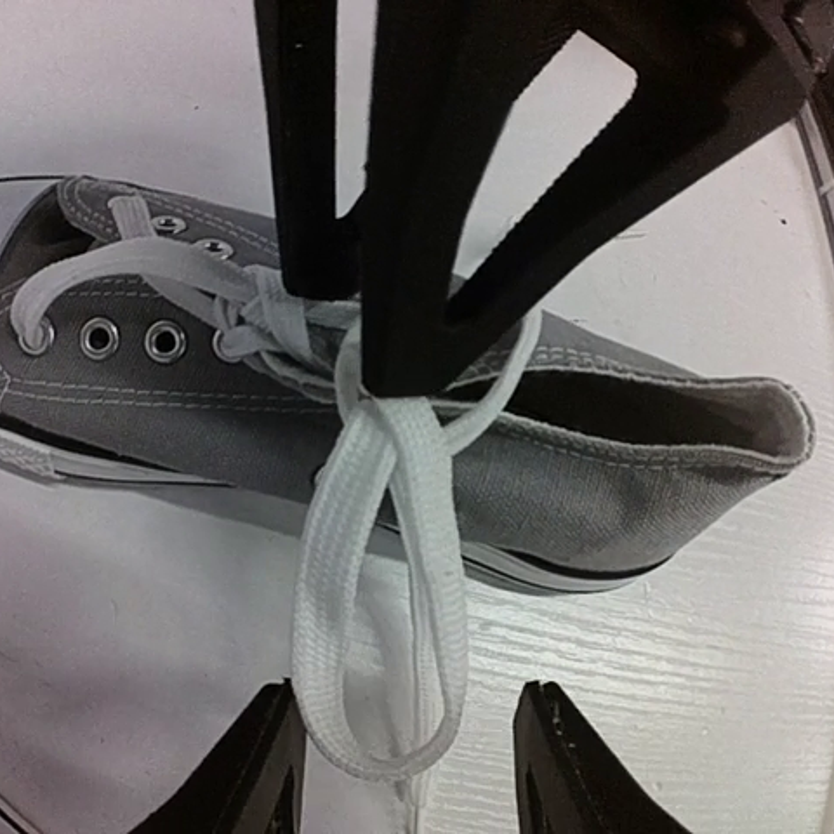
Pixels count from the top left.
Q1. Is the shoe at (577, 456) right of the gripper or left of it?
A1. The shoe at (577, 456)? right.

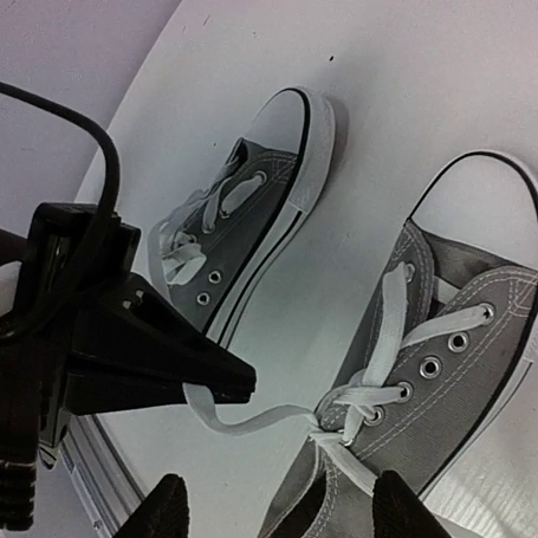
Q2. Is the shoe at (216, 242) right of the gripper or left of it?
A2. The shoe at (216, 242)? left.

